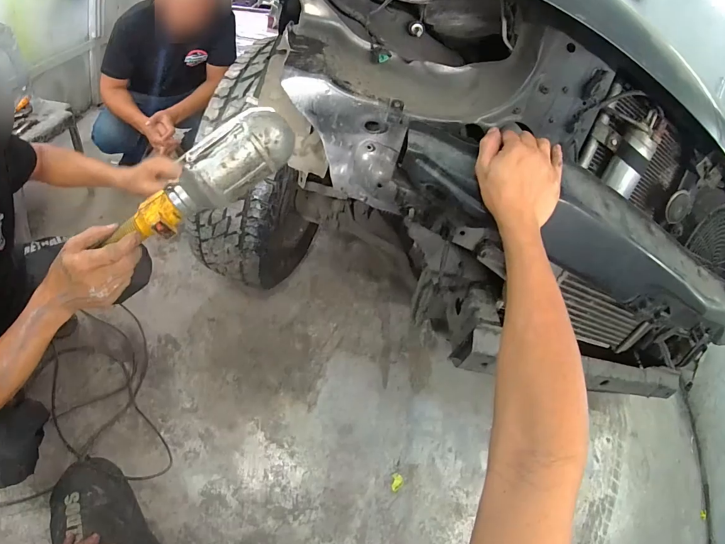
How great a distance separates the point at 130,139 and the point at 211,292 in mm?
590

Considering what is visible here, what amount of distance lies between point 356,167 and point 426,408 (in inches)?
29.14

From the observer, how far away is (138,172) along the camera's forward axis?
60.0 cm

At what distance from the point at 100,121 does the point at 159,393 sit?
89.6 centimetres

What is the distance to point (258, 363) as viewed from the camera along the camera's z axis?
0.99 meters

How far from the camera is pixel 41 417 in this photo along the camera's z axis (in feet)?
1.35

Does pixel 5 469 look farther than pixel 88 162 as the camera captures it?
No

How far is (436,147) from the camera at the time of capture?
0.44 m

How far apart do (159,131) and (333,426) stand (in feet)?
3.11

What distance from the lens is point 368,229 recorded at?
1111 mm

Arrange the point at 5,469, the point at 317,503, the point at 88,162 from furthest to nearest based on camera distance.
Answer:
the point at 317,503 > the point at 88,162 > the point at 5,469

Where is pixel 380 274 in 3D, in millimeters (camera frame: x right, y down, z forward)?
(64, 8, 1377)

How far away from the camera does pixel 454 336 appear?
2.115 ft

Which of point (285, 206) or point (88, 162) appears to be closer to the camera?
point (88, 162)

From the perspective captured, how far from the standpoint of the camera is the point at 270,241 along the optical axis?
2.791 ft

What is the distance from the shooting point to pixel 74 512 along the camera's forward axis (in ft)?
1.22

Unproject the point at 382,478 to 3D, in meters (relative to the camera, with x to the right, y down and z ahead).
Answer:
(0.075, 0.510, 0.875)

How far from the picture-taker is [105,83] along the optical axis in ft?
2.96

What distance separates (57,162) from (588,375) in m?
1.09

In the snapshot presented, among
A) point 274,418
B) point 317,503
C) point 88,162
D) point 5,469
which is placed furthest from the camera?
point 274,418

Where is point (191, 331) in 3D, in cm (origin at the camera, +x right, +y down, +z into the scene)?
(-46.6, 16.7, 97.9)

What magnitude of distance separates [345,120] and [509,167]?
0.859ft
